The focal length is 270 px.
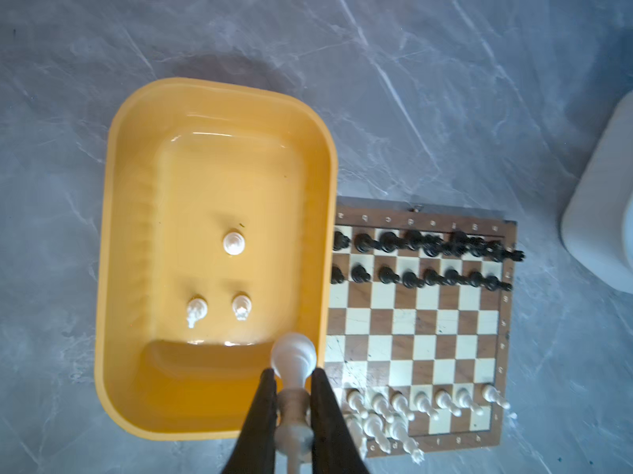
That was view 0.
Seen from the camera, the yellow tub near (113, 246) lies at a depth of 0.177 m.
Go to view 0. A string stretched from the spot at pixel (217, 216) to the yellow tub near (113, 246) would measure 0.090 m.
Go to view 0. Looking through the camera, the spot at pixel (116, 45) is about 0.223 m away.
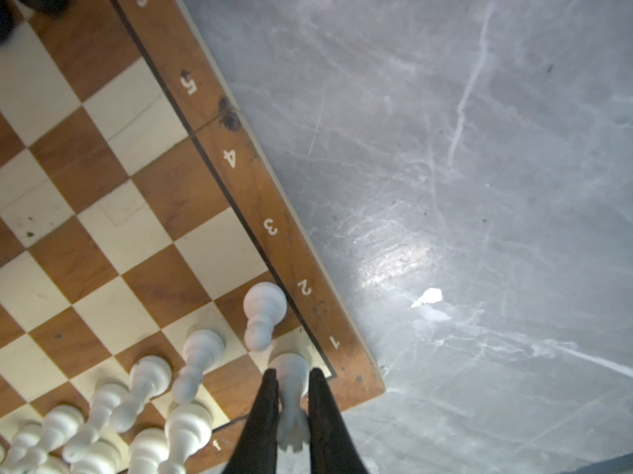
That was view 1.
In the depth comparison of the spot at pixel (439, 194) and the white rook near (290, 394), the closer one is the white rook near (290, 394).
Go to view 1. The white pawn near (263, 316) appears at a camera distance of 0.088 m.
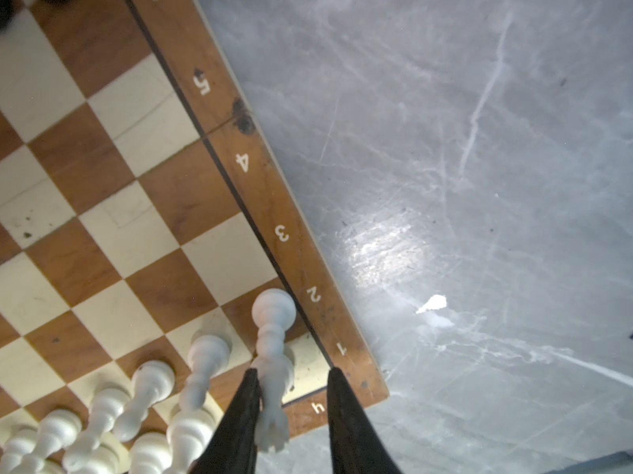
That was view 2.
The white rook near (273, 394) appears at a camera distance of 0.087 m.
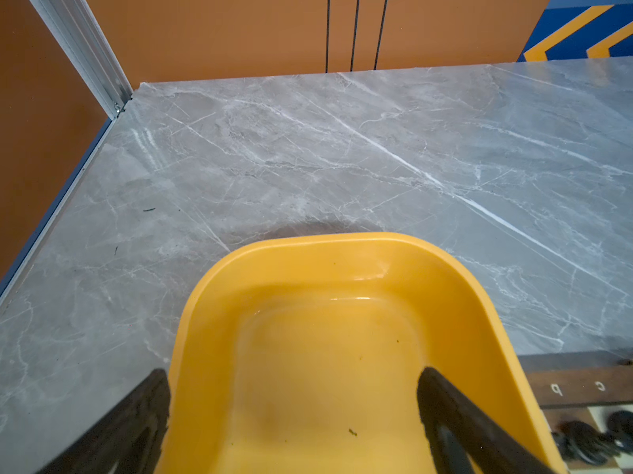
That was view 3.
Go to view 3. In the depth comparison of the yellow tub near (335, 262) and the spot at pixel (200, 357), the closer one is the spot at pixel (200, 357).
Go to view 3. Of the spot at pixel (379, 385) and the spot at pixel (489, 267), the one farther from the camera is the spot at pixel (489, 267).
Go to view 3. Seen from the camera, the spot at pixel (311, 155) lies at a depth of 0.301 m.
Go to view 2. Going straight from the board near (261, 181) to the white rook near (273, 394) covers 0.065 m.
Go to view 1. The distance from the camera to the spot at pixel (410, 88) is 0.098 m.
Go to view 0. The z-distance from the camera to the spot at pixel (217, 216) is 0.250 m.
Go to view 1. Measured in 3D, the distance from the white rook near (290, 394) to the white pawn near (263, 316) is 0.025 m.
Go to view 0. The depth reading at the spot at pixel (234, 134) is 0.249 m.
